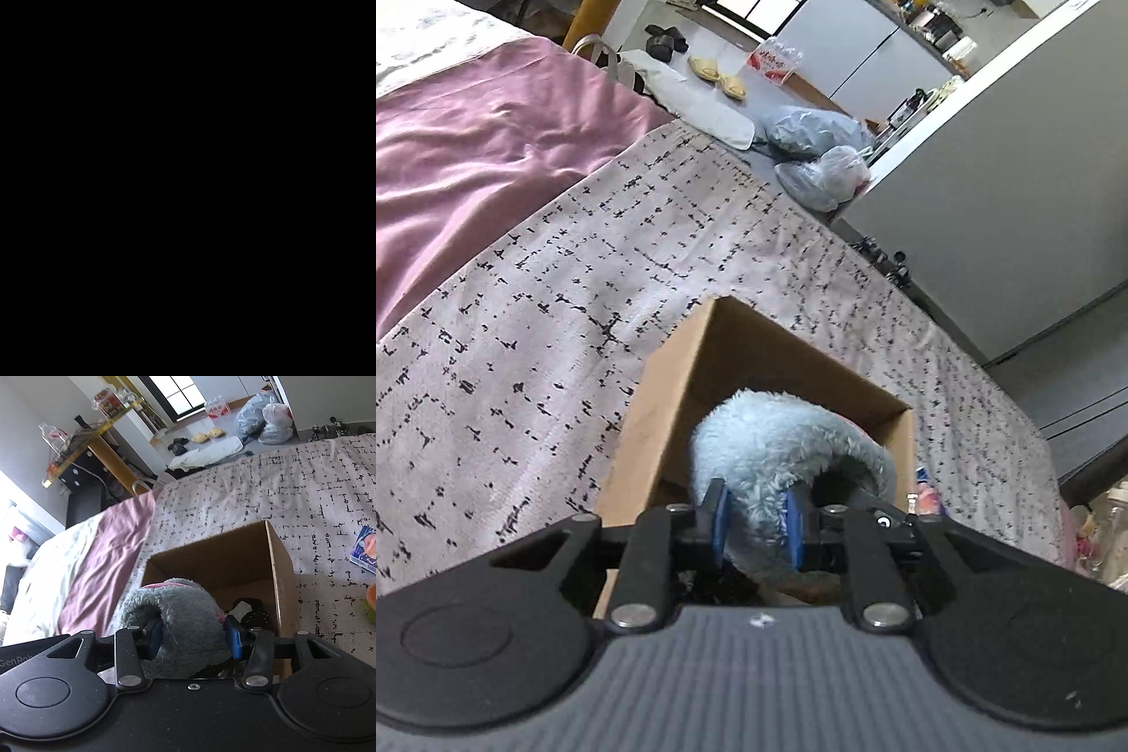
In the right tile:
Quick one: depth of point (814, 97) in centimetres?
206.7

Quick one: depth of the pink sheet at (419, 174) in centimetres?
24.8

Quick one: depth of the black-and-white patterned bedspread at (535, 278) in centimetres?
27.7

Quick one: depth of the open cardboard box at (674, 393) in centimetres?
19.5

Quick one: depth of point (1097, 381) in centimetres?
112.1

